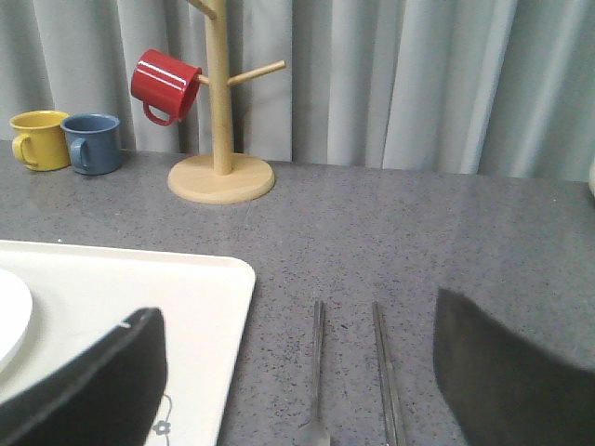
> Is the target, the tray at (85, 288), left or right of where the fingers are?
left
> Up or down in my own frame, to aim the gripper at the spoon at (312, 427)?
down
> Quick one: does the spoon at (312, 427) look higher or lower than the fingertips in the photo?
lower
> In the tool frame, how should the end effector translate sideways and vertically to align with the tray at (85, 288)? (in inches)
8.0 inches to the left / 6.0 inches down
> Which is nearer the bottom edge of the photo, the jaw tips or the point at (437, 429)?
the point at (437, 429)
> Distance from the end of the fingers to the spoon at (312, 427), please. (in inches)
9.5 inches
